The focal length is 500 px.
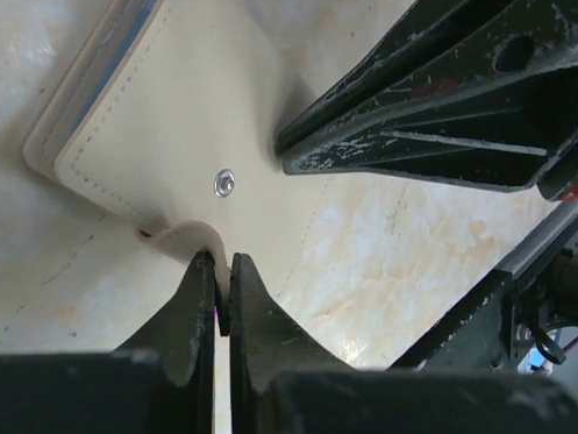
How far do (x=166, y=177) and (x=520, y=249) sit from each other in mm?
383

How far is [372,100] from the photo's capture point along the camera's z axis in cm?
14.7

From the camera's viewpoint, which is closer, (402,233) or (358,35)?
(358,35)

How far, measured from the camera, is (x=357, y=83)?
0.15m

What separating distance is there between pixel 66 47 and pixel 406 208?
0.659ft

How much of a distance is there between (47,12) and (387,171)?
0.377 ft

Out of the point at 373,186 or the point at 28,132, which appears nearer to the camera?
the point at 28,132

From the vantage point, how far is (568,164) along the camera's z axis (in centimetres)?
15.4

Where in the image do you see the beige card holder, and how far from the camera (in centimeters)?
(172,118), 13.4 centimeters

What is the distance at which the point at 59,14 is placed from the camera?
0.405 feet

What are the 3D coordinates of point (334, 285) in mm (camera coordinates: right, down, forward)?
(20, 32, 243)

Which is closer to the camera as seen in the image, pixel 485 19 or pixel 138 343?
pixel 138 343

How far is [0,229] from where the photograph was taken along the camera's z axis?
0.402ft

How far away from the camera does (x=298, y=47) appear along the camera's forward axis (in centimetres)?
19.4

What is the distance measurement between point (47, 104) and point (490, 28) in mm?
112

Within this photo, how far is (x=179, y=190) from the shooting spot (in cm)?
14.2

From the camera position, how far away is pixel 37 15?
4.70 inches

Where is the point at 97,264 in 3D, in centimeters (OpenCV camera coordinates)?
(-5.8, 1.4, 14.6)
